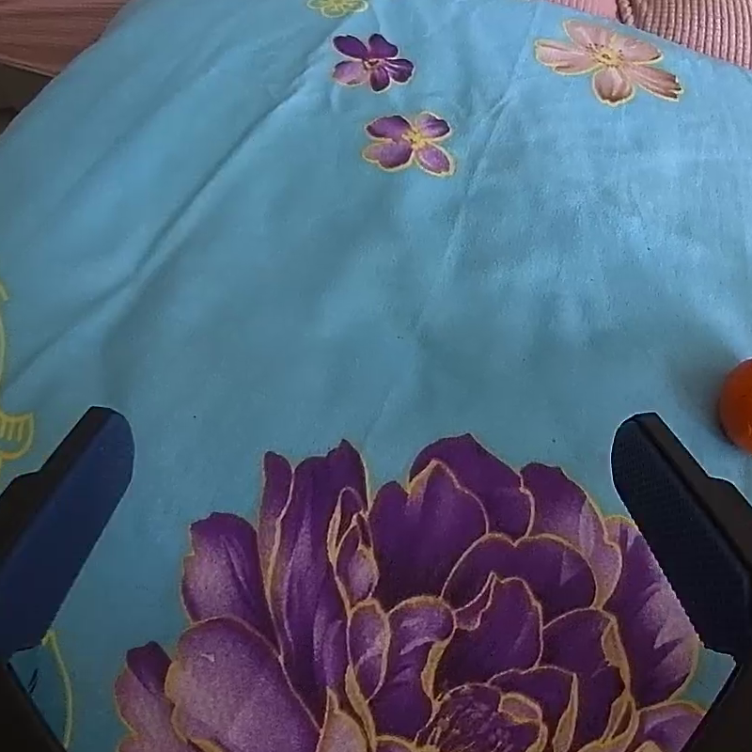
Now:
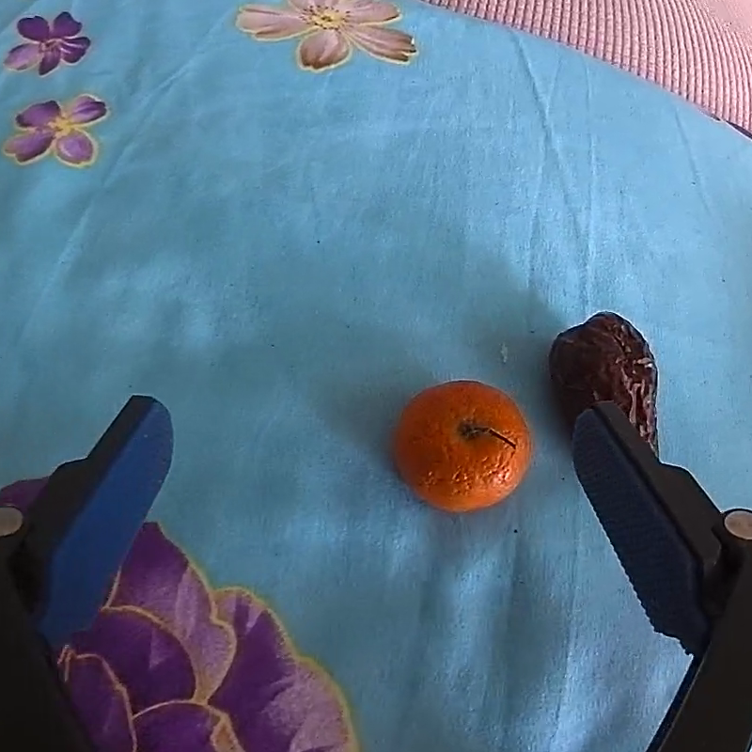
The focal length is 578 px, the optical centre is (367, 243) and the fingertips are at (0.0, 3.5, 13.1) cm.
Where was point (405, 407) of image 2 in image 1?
[725, 378]
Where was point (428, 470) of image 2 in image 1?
out of view
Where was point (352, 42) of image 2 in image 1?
[631, 80]
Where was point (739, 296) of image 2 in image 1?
out of view
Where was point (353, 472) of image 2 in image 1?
[692, 427]
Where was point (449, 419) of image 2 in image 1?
out of view
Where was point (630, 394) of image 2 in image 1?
out of view
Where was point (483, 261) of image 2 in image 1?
out of view
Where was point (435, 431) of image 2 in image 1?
out of view
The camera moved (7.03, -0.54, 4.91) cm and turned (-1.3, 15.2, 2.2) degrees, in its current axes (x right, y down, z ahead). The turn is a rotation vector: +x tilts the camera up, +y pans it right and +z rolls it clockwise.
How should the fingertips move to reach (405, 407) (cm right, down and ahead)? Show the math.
Match in image 1: (725, 378)
Lens distortion: too large to triangulate
Depth by eye ≈ 15.1 cm
Right of the camera = (x - centre x) × depth / focal length = (405 - 367) × 15.1 / 578 = 1.0 cm
Down from the camera = (y - centre y) × depth / focal length = (407 - 243) × 15.1 / 578 = 4.3 cm
Offset = (right, down, depth) - fingertips = (1.0, 4.3, 15.1) - (0.0, 3.5, 13.1) = (1.0, 0.8, 2.0) cm
Is that point where the fingertips would close? no
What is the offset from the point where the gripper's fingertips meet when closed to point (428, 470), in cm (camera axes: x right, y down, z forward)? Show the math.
Match in image 1: out of view, so can't triangulate
Depth by eye ≈ 13.7 cm
Right of the camera ≈ 1.5 cm
Down from the camera ≈ 5.7 cm
Offset = (right, down, depth) - fingertips = (1.5, 5.7, 13.7) - (0.0, 3.5, 13.1) = (1.5, 2.2, 0.6) cm
Is that point where the fingertips would close? no
